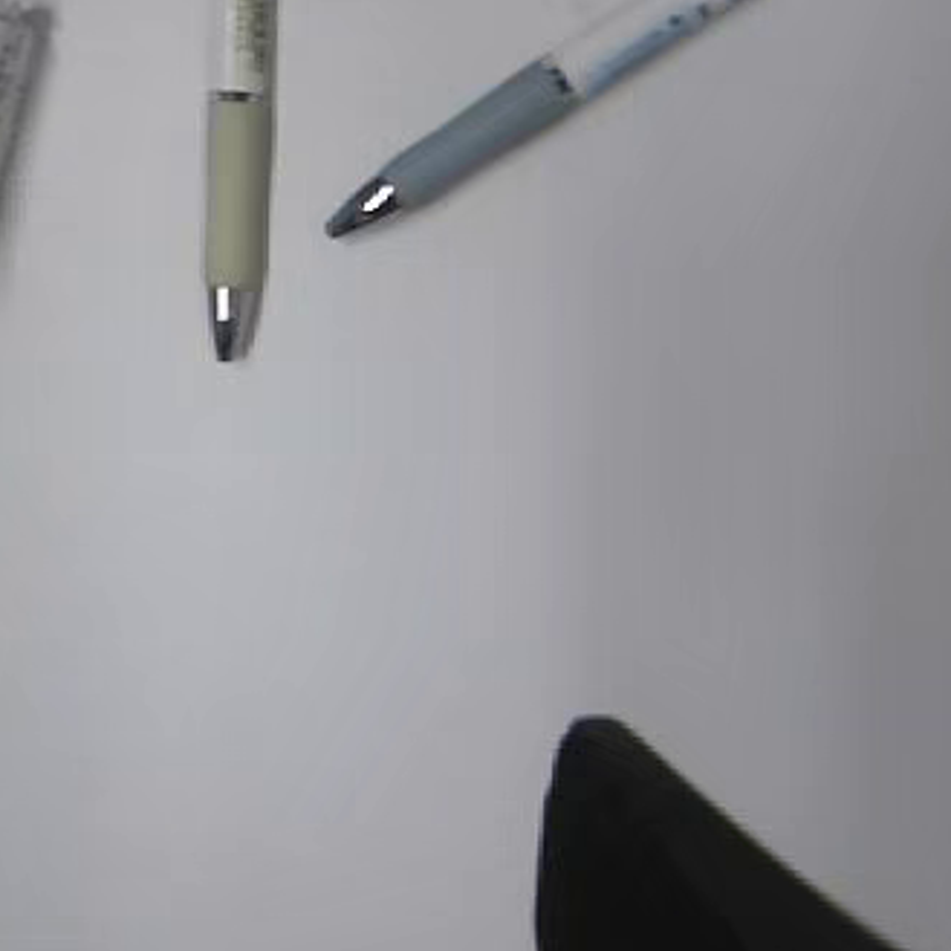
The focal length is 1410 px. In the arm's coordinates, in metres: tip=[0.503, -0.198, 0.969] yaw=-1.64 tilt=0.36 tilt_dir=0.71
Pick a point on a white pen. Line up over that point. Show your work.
White pen: pixel (241, 117)
Where the gripper would land: (458, 511)
Offset right in the picture ≈ -0.045 m
Offset up in the picture ≈ 0.079 m
Picture right, in the arm's axes = (cos(yaw), sin(yaw)) = (cos(-1.64), sin(-1.64)) = (-0.069, -0.998)
Picture up, in the arm's axes = (-sin(yaw), cos(yaw)) = (0.998, -0.069)
Move = offset right · picture right + offset up · picture up = -0.045 · (-0.069, -0.998) + 0.079 · (0.998, -0.069) = (0.082, 0.039) m
Goal = tip + move = (0.503, -0.198) + (0.082, 0.039) = (0.585, -0.159) m
Length of the move = √(0.082² + 0.039²) = 0.091 m
Lined up before moving (within 0.02 m)? 0.091 ≥ 0.02, so no
